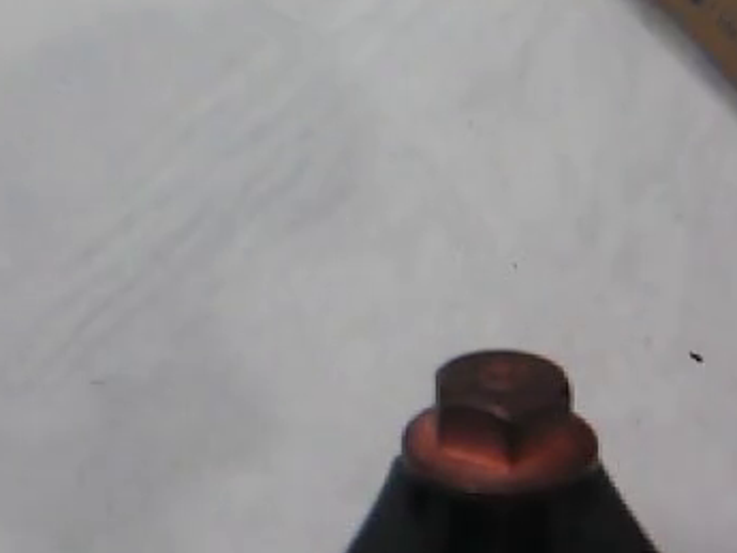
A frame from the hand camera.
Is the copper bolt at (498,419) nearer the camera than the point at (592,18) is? Yes
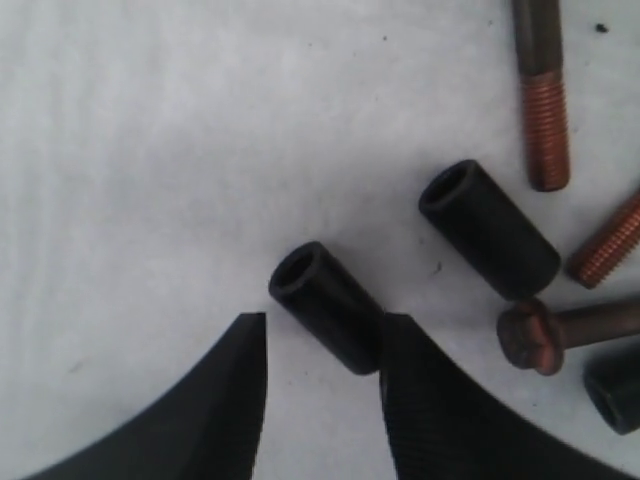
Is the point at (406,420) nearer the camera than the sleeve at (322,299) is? Yes
